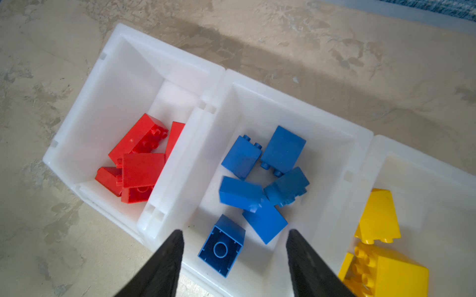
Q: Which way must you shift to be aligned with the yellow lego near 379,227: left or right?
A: right
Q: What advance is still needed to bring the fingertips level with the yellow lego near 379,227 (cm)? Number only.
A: 4
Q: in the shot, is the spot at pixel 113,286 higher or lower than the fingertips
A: lower
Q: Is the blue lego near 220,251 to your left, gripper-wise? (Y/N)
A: Y
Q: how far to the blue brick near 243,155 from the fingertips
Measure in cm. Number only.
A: 11
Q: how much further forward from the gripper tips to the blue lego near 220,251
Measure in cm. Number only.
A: 4
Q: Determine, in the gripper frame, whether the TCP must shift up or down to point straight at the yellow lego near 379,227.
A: down
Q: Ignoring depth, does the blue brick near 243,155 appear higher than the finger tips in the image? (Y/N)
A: Y
